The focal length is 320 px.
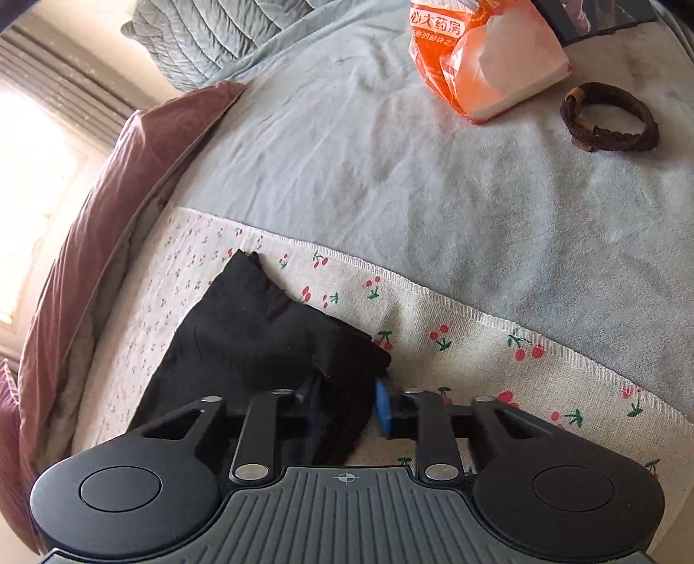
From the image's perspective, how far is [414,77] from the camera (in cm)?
24.4

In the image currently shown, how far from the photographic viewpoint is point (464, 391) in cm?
12.5

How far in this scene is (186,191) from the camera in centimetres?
51.7

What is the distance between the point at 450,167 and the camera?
175 millimetres

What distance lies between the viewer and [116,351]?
458mm

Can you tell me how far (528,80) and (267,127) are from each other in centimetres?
36.8

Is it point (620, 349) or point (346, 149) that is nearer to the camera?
point (620, 349)

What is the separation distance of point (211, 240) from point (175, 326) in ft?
0.353

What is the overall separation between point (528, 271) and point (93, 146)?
2.518 meters

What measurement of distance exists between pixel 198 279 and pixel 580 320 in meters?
0.345

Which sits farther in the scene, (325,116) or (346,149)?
(325,116)

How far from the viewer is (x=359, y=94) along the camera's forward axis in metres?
0.287

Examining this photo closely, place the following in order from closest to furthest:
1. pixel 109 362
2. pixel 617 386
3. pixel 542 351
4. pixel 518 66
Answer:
1. pixel 617 386
2. pixel 542 351
3. pixel 518 66
4. pixel 109 362

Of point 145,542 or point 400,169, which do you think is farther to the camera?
point 400,169

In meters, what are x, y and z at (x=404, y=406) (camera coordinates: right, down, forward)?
(0.016, 0.032, 0.092)

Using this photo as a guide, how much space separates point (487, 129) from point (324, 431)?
0.630ft

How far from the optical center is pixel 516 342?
11.9cm

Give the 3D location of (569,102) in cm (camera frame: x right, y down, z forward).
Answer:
(11.8, -10.6, 11.9)

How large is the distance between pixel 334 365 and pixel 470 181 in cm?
12.2

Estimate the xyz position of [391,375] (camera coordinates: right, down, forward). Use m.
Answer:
(0.019, 0.034, 0.145)

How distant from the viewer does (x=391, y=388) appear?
4.11 inches

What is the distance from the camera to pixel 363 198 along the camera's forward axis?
0.214 m

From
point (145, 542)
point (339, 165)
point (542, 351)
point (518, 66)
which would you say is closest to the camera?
point (145, 542)
